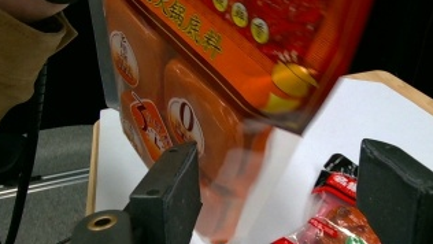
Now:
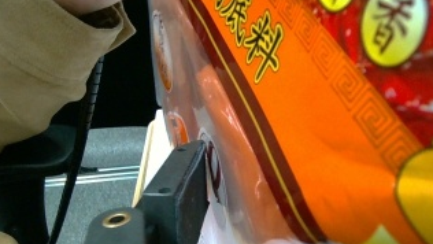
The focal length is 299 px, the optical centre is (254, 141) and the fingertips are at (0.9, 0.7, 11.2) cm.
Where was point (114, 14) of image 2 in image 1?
[57, 21]
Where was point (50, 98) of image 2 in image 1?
[1, 99]
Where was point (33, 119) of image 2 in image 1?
out of view
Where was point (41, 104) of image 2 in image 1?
out of view
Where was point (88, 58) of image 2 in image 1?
[38, 59]
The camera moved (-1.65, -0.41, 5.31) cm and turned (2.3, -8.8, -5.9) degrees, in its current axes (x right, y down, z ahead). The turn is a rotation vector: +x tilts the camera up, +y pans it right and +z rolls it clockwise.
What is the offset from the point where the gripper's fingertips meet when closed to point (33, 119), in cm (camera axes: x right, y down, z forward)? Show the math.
In image 1: out of view, so can't triangulate
Estimated depth ≈ 26.2 cm
Right of the camera ≈ -19.6 cm
Down from the camera ≈ -1.9 cm
From the fingertips = (right, down, depth) - fingertips = (-19.6, -1.9, 26.2) - (0.9, 0.7, 11.2) = (-20.5, -2.6, 15.0) cm
Would the fingertips close on that exact spot? no
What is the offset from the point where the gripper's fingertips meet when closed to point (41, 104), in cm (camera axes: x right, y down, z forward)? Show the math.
In image 1: out of view, so can't triangulate
Estimated depth ≈ 25.0 cm
Right of the camera ≈ -18.0 cm
Down from the camera ≈ -3.1 cm
From the fingertips = (right, down, depth) - fingertips = (-18.0, -3.1, 25.0) - (0.9, 0.7, 11.2) = (-18.9, -3.8, 13.8) cm
Would the fingertips close on that exact spot? no
